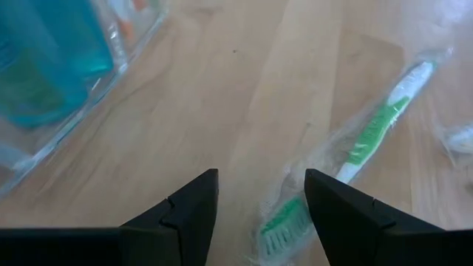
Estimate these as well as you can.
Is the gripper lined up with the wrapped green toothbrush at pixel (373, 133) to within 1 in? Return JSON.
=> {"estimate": false}
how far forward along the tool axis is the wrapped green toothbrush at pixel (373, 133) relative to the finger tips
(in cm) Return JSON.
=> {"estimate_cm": 2.1}
